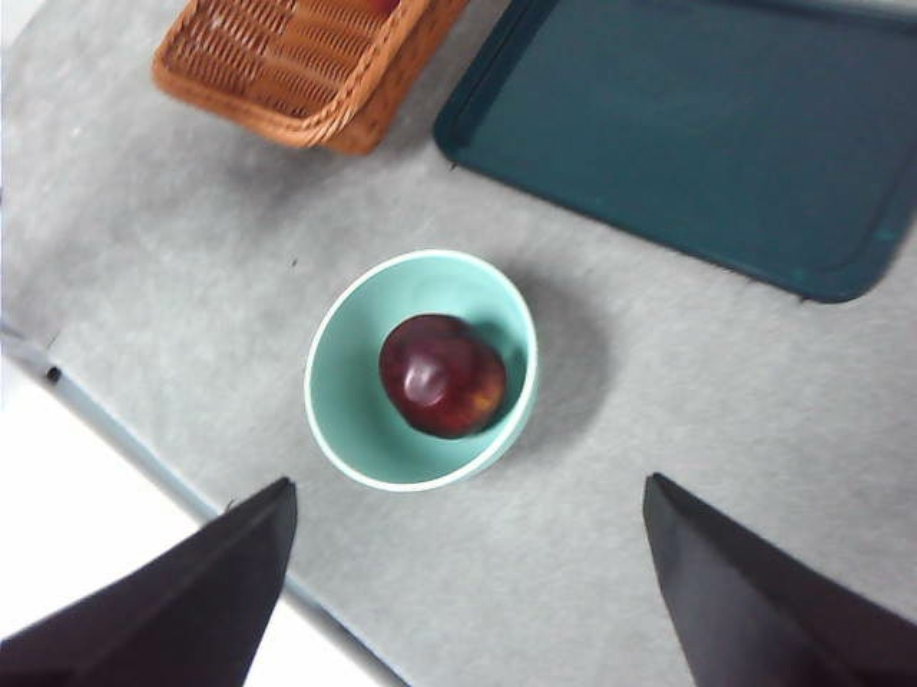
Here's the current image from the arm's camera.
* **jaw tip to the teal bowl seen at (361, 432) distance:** 221 millimetres
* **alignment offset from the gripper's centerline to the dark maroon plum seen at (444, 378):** left by 12 millimetres / down by 51 millimetres
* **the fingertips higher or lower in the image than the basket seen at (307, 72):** lower
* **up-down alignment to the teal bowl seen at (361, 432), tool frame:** down by 93 millimetres
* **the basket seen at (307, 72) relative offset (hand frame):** left by 118 millimetres / up by 84 millimetres / forward by 406 millimetres
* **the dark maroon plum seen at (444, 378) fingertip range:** 174 millimetres
